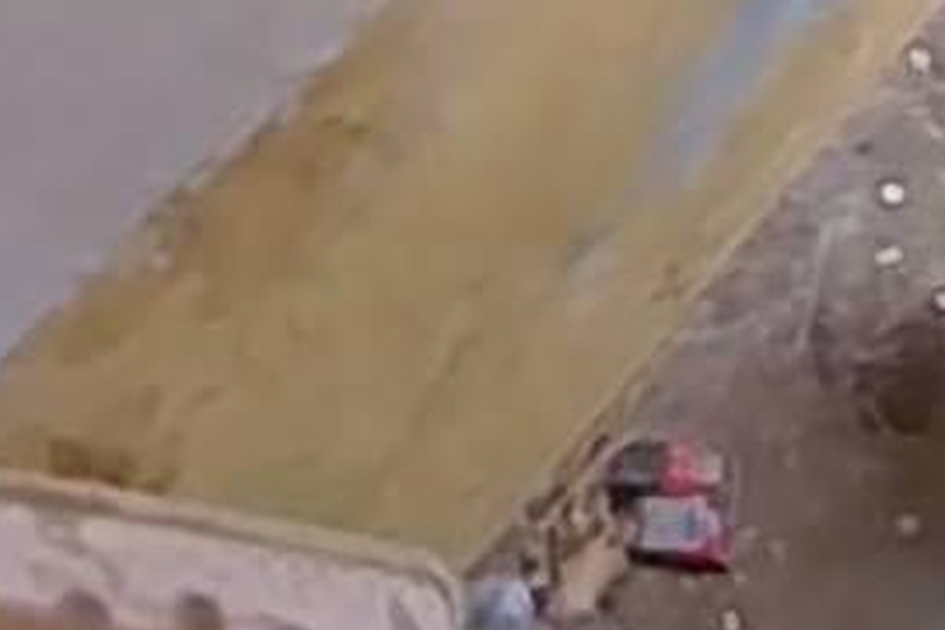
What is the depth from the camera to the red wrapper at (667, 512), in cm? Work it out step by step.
Edge pixels: (667, 437), (667, 567)
Physical size across the line of sight ≈ 9.1 cm
Size in pixels = 567 − 437 = 130 px
Focal length ≈ 2520 px
Distance = focal length × physical size / size in pixels = 2520 × 9.1 / 130 = 176.4 cm
